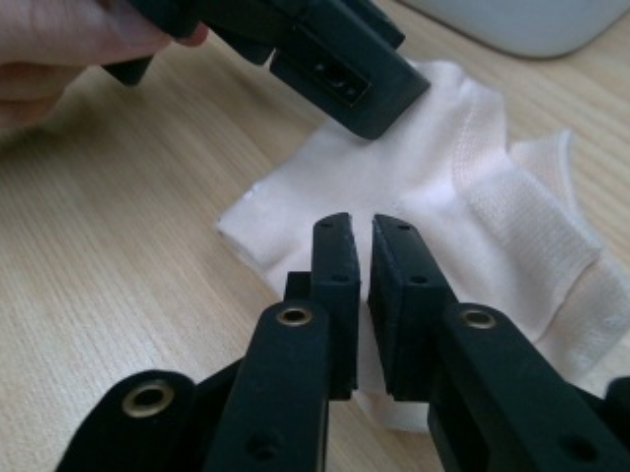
Between the spot at (x=357, y=107) and the spot at (x=520, y=24), the one more in the foreground is the spot at (x=357, y=107).
The spot at (x=91, y=93) lies at roughly 19 centimeters from the camera.
Judging by eye, the spot at (x=298, y=126) is 17 centimeters from the camera.
